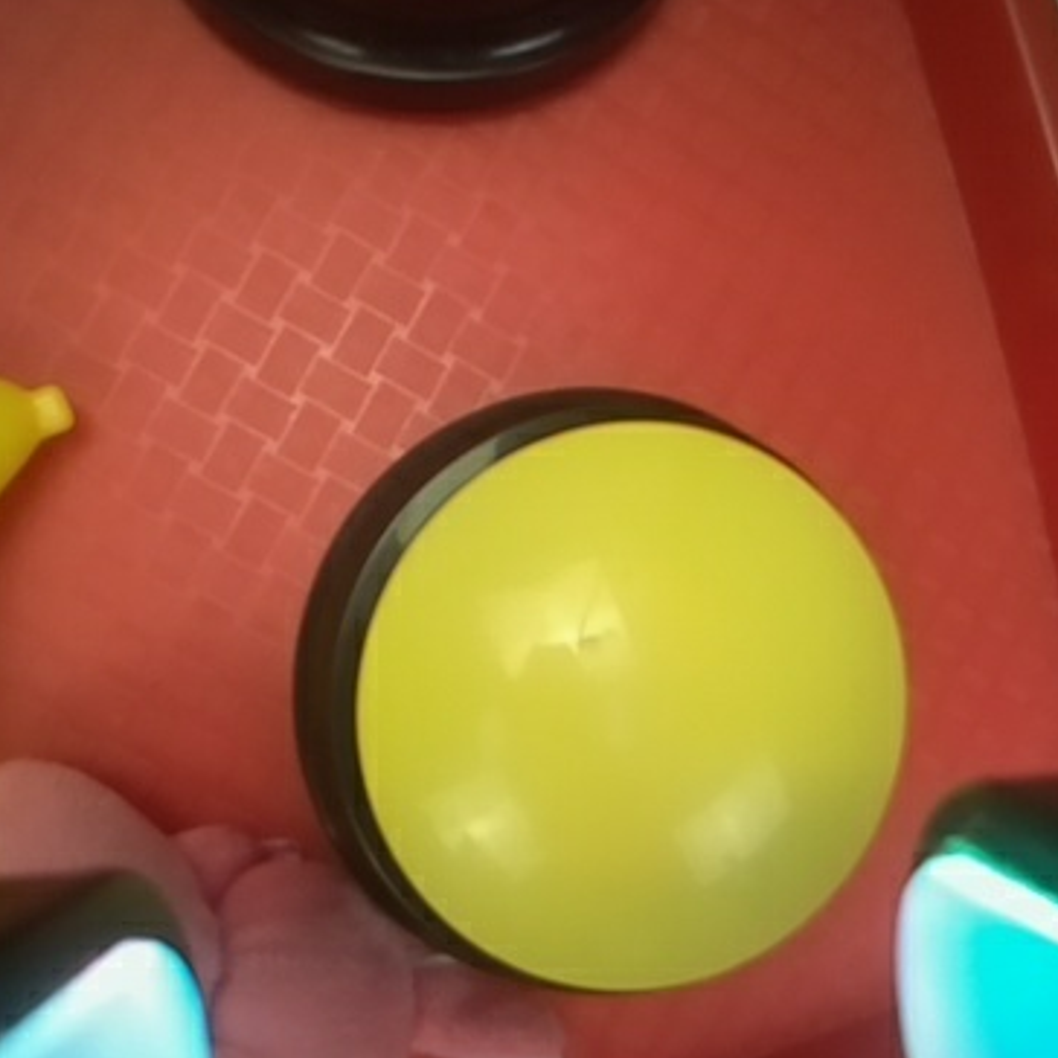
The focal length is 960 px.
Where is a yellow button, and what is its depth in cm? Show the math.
Pixel: (632, 681)
Edge pixels: (632, 422), (632, 989)
Span in the image = 989 − 422 = 567 px
True span ≈ 6.9 cm
Distance = focal length × true span ÷ span in the image = 960 × 6.9 ÷ 567 = 11.7 cm
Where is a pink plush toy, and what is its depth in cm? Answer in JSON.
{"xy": [324, 995], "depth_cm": 12.1}
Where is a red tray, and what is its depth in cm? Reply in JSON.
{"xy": [821, 216], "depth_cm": 15.5}
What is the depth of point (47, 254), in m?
0.136
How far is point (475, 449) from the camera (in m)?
0.122
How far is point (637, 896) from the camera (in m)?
0.115
